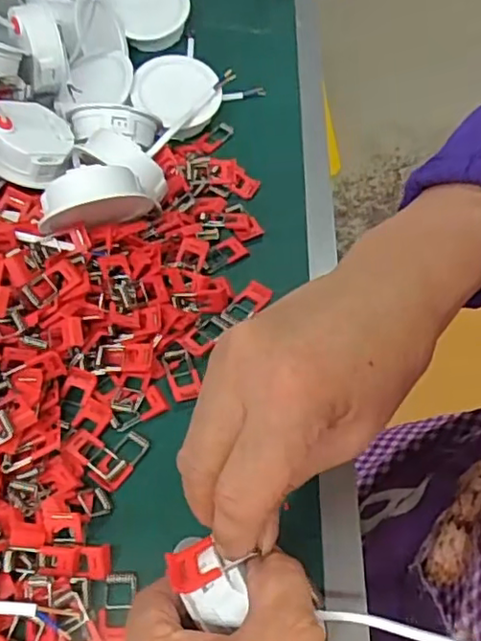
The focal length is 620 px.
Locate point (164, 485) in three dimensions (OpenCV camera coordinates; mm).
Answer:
(-43, 93, 337)

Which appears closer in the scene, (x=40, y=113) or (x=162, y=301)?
(x=162, y=301)

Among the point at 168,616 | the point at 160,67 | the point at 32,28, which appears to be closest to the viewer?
the point at 168,616

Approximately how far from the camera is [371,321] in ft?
0.723

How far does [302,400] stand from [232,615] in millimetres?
91

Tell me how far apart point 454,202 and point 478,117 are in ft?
0.241

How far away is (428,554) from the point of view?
0.357m

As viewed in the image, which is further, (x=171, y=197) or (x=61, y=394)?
(x=171, y=197)

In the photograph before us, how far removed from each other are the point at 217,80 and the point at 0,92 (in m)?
0.169

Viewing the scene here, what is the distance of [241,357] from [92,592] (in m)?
0.167

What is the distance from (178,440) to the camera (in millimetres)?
351

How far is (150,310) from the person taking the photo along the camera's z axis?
38.2cm

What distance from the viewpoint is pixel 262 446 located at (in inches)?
7.60

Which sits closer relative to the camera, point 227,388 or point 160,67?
point 227,388

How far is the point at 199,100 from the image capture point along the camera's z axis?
0.513m

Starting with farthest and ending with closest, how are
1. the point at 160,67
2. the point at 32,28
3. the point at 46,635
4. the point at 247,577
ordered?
the point at 160,67 → the point at 32,28 → the point at 46,635 → the point at 247,577

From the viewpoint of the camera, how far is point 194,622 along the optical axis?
0.725ft

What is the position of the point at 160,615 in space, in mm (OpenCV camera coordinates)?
(-27, 101, 202)

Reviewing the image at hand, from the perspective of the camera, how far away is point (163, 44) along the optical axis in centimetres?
60.0

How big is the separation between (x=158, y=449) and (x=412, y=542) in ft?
0.580

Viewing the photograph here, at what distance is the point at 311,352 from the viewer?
20.2 centimetres

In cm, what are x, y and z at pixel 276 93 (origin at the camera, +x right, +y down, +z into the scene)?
(2.9, -19.7, 56.7)

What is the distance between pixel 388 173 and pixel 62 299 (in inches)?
57.32
